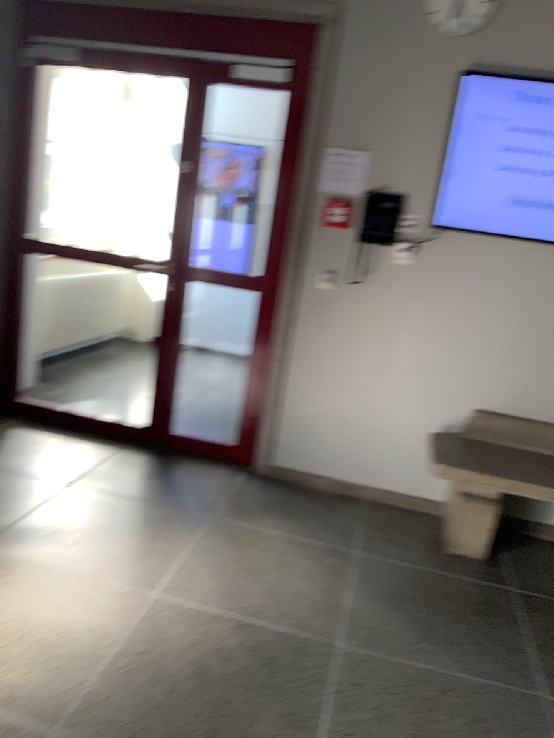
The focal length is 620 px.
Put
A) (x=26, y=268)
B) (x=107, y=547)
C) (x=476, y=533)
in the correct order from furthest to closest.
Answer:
(x=26, y=268) → (x=476, y=533) → (x=107, y=547)

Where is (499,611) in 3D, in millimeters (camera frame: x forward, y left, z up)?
(2539, -904, -1001)

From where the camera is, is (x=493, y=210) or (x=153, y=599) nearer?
(x=153, y=599)

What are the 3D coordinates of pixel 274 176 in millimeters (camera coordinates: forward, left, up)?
(3258, 22, 1004)

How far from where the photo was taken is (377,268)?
321 centimetres

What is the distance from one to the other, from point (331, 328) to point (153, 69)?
1680mm

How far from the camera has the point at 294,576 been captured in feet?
8.40

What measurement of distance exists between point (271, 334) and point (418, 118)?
132cm

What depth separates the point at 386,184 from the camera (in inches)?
123

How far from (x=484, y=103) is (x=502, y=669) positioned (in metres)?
2.41

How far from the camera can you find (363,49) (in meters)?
3.03

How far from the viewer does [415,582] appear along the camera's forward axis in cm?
266

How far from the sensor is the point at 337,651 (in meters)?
2.14

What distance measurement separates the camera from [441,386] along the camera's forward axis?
10.7ft

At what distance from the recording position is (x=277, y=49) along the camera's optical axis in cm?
314

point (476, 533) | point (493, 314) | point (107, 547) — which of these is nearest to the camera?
point (107, 547)

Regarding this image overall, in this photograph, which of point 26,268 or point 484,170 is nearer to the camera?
point 484,170

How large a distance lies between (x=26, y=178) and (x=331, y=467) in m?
2.46

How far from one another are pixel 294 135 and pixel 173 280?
39.8 inches

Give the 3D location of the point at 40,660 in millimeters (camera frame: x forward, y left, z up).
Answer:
(1891, 725, -895)

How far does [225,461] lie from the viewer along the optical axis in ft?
11.9

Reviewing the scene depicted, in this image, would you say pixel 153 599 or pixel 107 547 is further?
pixel 107 547

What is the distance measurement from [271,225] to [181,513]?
5.13 ft
